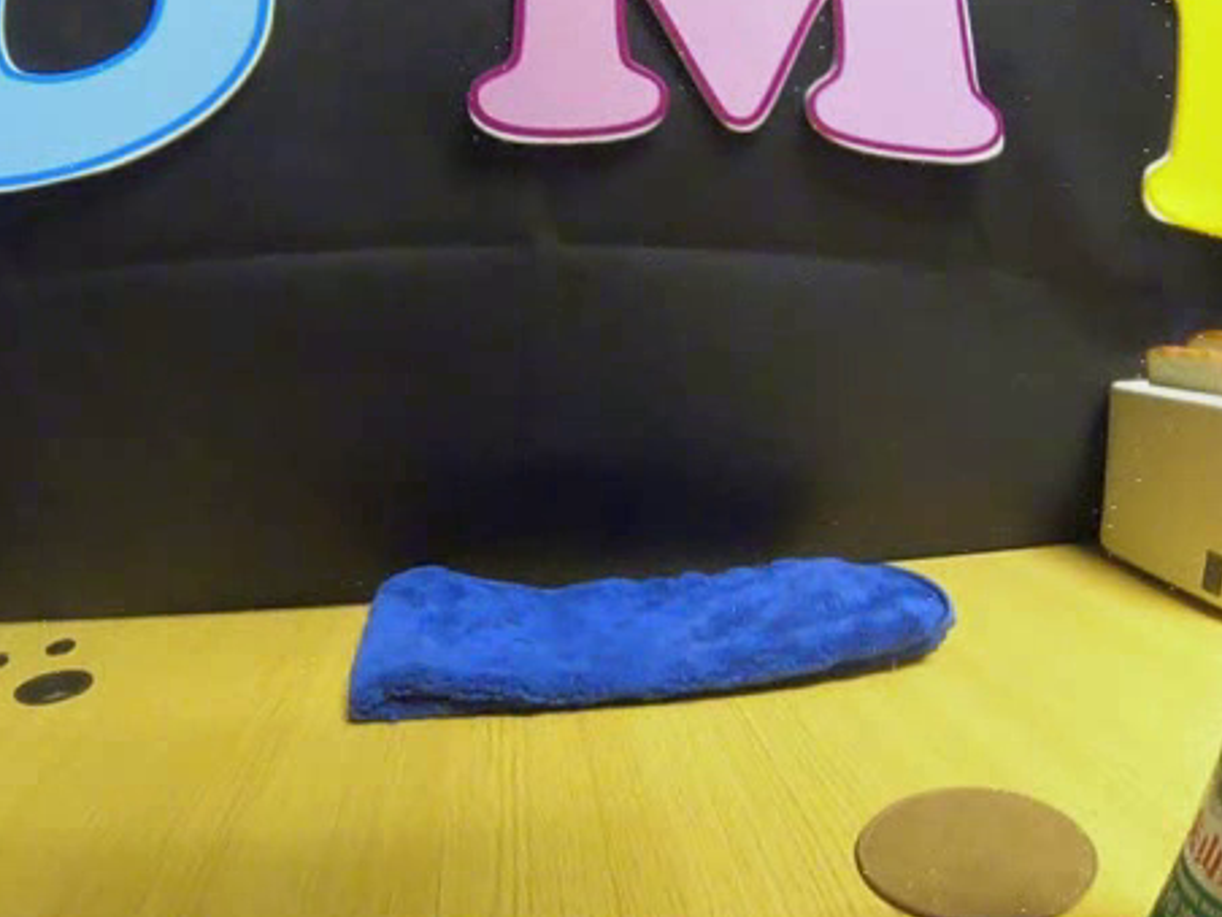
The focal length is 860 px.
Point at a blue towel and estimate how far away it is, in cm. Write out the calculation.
Location: (482, 645)
Opposite edges: (361, 646), (946, 603)
Size in the image = sqrt((946 - 361)^2 + (646 - 603)^2) = 587 px
True size ≈ 33.1 cm
Depth = focal length * true size / size in the image = 860 * 33.1 / 587 = 48.5 cm
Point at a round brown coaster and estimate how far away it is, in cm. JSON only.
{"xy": [977, 853], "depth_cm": 26.3}
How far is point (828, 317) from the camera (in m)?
0.503
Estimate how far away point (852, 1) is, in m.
0.397
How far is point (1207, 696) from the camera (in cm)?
34.3
